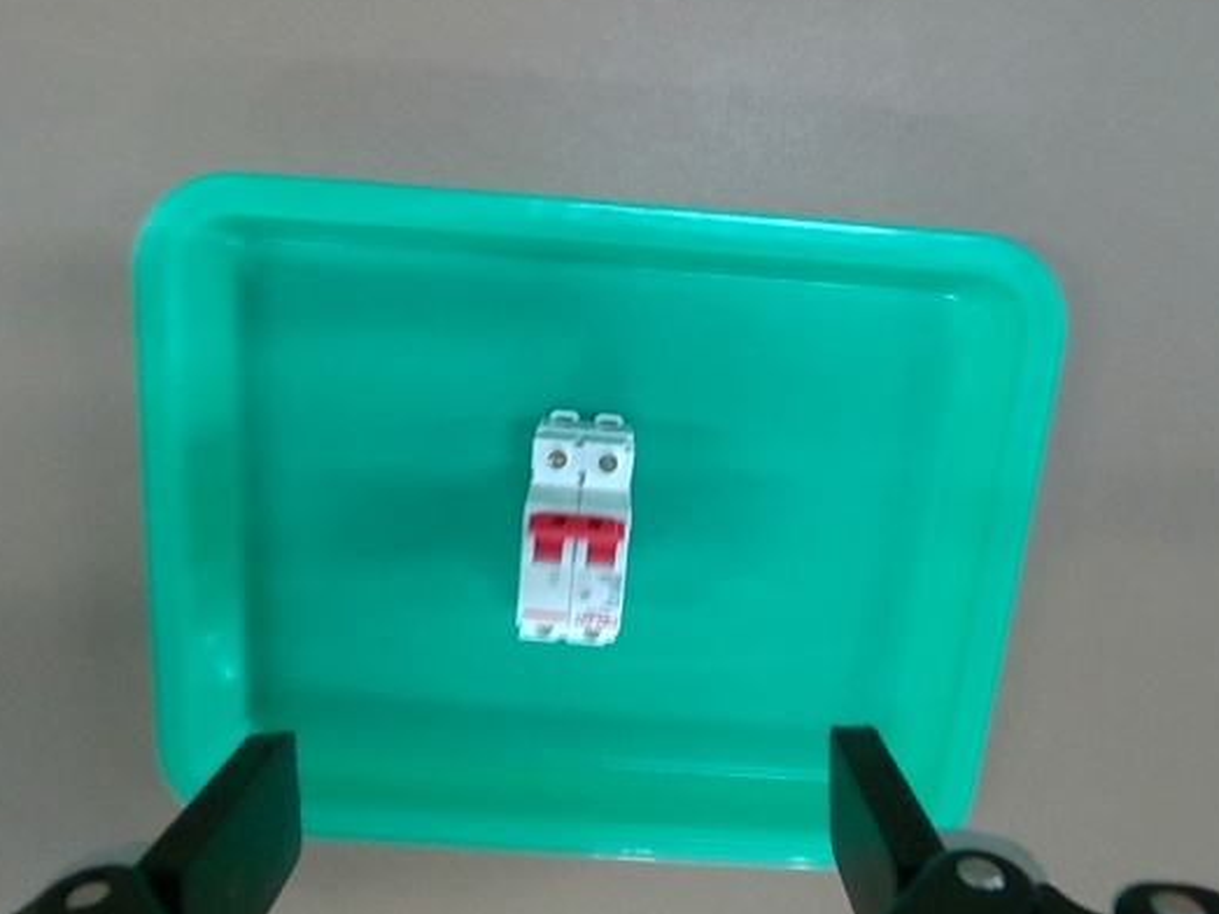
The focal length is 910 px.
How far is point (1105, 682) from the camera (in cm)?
38.6
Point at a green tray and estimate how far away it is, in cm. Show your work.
Pixel: (833, 388)
Edge pixels: (146, 492), (1017, 564)
Span in the image = √((1017 − 146)² + (564 − 492)²) = 874 px
Physical span ≈ 33.4 cm
Depth = focal length × physical span ÷ span in the image = 910 × 33.4 ÷ 874 = 34.8 cm
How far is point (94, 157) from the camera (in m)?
0.328
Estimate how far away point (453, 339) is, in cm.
34.7
